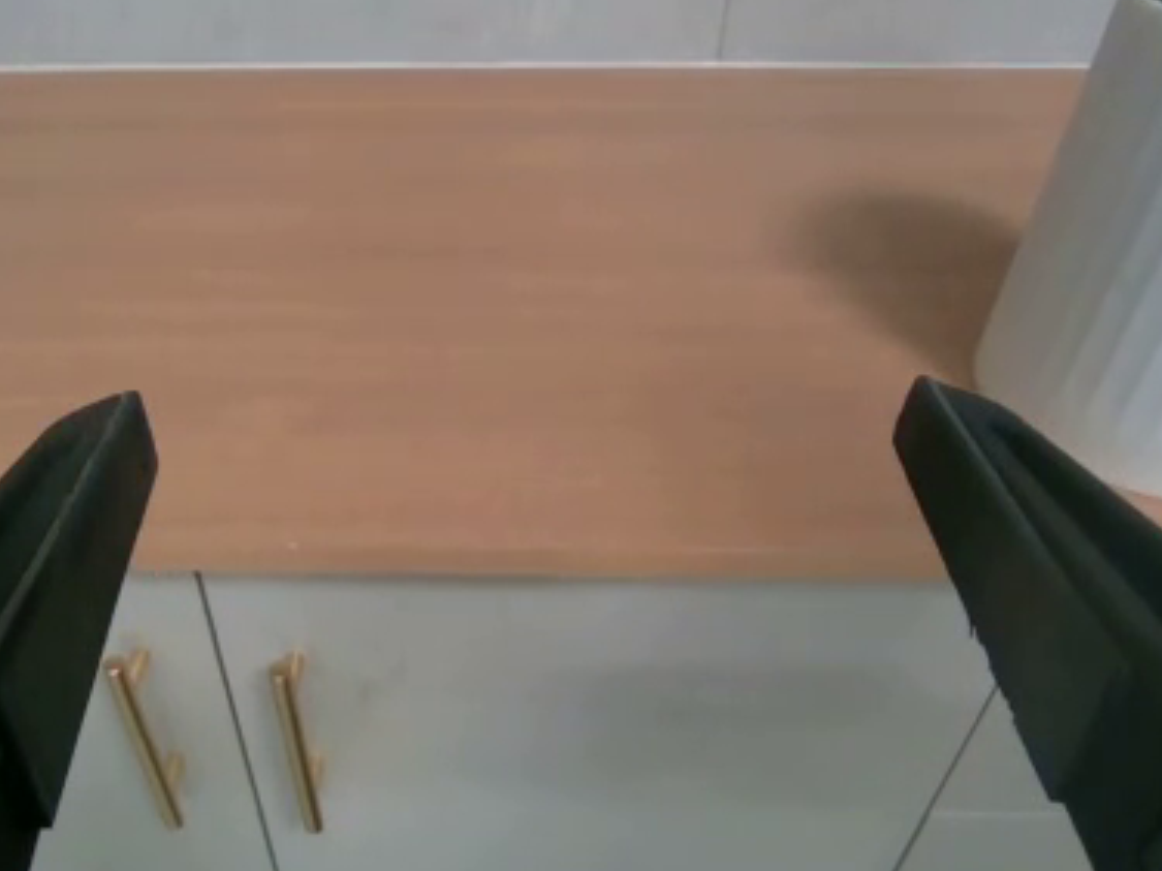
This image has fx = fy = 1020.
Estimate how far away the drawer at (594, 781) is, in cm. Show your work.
Physical size ≈ 39.7 cm
Edges: (258, 781), (937, 781)
Apparent size = 937 - 258 = 679 px
Depth = focal length * physical size / apparent size = 1020 * 39.7 / 679 = 59.6 cm
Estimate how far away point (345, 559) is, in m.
0.439
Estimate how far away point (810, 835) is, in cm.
63.5
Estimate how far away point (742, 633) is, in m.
0.487
